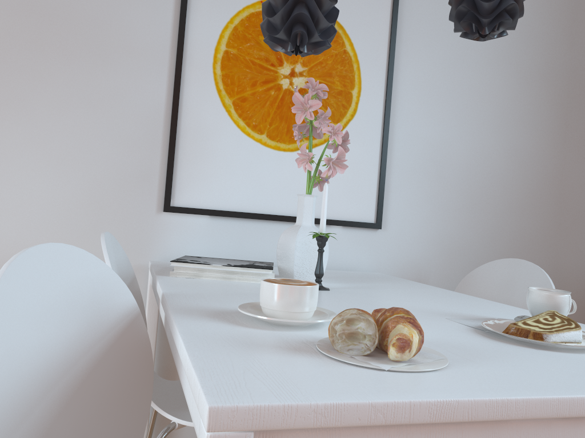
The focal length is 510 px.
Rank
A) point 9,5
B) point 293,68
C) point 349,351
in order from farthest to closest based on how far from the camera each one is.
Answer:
1. point 293,68
2. point 9,5
3. point 349,351

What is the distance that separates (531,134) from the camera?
2.10m

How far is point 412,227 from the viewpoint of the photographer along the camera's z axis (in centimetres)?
195

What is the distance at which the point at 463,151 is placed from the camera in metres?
2.01

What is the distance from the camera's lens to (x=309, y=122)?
1.47m

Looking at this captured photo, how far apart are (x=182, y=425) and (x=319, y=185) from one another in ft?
2.36

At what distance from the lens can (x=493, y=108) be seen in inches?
80.7

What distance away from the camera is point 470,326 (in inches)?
35.5

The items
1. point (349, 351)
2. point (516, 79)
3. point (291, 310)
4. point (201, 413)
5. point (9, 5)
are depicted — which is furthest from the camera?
point (516, 79)

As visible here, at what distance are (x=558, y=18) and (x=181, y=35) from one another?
159 cm

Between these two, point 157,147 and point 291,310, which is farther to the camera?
point 157,147

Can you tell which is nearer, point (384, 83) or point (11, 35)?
point (11, 35)

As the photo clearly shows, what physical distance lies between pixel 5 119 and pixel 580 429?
162cm

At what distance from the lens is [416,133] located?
1.95 m

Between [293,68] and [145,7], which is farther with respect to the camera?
[293,68]

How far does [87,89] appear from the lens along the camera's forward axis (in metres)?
1.62

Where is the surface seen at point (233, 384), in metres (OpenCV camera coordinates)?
(-0.04, 0.16, 0.49)

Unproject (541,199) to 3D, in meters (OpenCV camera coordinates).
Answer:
(1.11, -0.06, 2.12)

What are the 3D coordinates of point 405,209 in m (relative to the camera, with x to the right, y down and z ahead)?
(0.49, -0.02, 1.94)

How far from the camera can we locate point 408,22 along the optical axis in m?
1.94

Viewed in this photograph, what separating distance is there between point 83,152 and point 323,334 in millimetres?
1170

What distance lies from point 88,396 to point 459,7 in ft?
3.76

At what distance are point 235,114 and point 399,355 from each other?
129 cm
